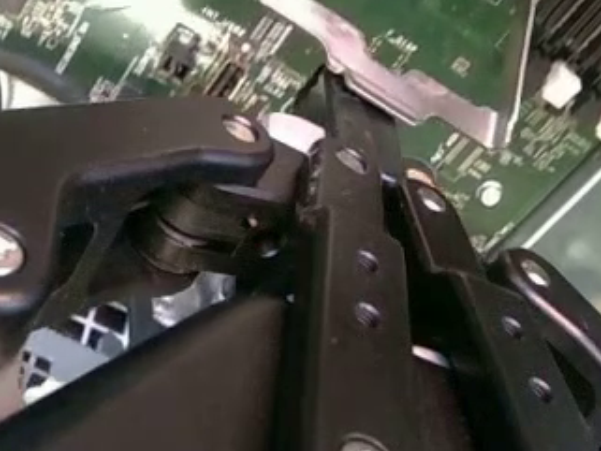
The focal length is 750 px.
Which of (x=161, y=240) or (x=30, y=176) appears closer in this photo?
(x=30, y=176)

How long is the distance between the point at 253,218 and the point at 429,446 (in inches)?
1.83

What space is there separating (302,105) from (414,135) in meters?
0.062

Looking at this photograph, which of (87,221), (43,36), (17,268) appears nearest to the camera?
(17,268)

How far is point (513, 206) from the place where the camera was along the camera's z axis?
0.231m

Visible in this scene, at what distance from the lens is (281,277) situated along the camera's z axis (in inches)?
3.89

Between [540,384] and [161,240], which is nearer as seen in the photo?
[540,384]

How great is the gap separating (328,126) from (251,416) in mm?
78

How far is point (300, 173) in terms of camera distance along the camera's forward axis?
125 millimetres

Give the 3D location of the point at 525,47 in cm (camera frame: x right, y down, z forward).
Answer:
(5.8, -4.6, 19.0)

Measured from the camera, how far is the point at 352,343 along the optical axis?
0.256 ft

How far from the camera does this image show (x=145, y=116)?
0.339ft

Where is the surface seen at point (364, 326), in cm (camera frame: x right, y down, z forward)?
(0.7, 1.1, 8.2)

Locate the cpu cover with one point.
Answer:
(418, 94)

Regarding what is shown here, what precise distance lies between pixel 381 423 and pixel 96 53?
0.153 meters

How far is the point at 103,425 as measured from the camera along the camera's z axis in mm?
64

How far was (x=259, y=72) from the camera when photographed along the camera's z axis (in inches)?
7.88

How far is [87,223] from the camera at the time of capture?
0.311 feet
